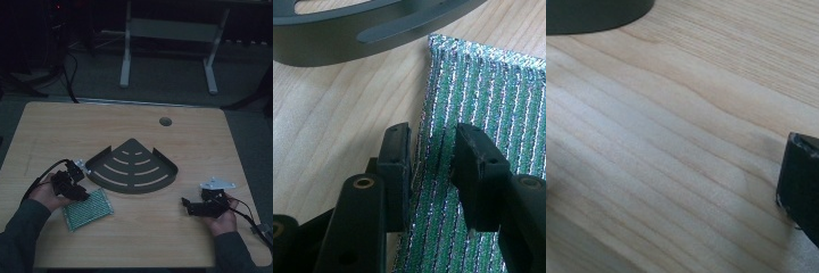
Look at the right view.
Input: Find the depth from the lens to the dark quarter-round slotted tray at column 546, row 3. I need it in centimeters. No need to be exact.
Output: Seen from the camera, the dark quarter-round slotted tray at column 546, row 3 lies at a depth of 15 cm.
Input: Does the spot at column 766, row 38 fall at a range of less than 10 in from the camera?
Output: yep
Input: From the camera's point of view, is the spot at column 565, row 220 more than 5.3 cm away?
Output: yep
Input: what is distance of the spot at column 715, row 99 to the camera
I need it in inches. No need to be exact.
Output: From the lens, the spot at column 715, row 99 is about 6 in away.
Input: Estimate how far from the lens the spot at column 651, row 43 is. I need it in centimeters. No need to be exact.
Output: From where the picture was taken, the spot at column 651, row 43 is about 17 cm away.
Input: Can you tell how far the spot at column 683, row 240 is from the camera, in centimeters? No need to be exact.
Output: The camera sees the spot at column 683, row 240 at a depth of 13 cm.
